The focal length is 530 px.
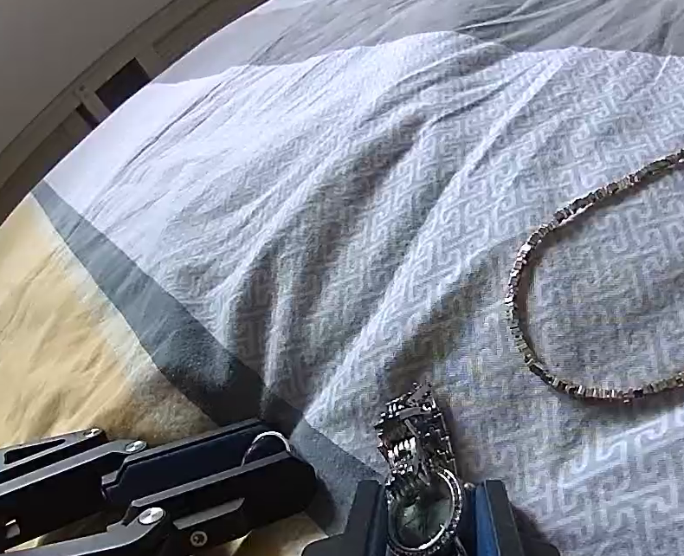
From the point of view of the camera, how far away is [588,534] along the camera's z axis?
0.084 metres

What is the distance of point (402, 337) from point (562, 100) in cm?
10.7

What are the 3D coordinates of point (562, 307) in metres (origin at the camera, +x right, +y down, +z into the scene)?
(0.052, 0.006, 0.119)

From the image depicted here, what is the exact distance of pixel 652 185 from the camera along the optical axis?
0.128 metres

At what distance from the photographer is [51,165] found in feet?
3.800

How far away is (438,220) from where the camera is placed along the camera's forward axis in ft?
0.523

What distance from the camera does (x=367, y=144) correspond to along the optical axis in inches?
8.32

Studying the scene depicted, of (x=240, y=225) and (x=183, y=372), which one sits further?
(x=240, y=225)

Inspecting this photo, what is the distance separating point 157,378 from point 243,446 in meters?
0.054

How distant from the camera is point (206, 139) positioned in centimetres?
34.1

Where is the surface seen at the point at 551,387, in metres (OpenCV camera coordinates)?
(0.046, 0.024, 0.109)

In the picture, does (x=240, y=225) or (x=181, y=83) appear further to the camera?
(x=181, y=83)

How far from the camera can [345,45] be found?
13.35 inches

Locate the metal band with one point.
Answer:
[413, 432]

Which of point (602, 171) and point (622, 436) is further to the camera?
point (602, 171)

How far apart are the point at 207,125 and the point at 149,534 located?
1.020 ft

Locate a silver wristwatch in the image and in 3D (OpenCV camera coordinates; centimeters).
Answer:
(422, 516), at (1.6, 5.1, 10.5)

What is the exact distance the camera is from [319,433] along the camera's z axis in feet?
0.444

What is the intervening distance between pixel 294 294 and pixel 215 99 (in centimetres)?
29.8
